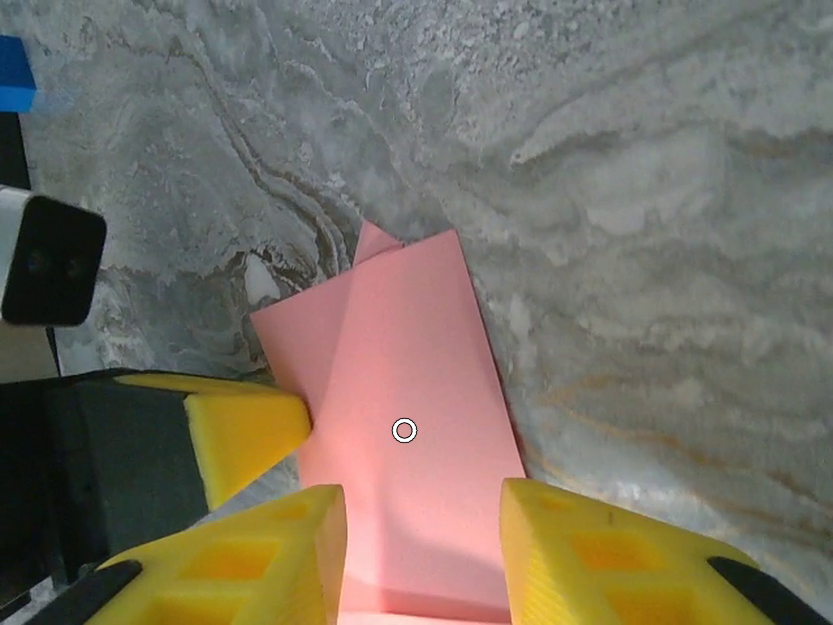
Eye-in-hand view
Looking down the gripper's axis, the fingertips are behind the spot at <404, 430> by 1.9 in.
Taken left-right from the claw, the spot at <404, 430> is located 0.2 in left.
